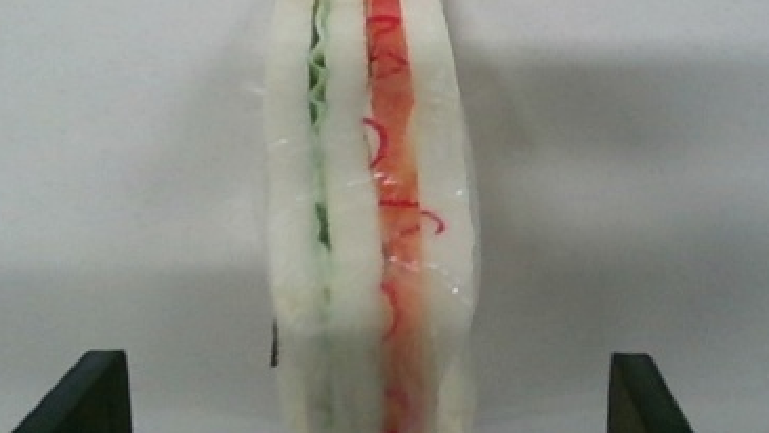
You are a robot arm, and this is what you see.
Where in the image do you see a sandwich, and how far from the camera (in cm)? column 375, row 242, 18.4 cm
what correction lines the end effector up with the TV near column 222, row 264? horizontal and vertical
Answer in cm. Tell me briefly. I don't see a TV.
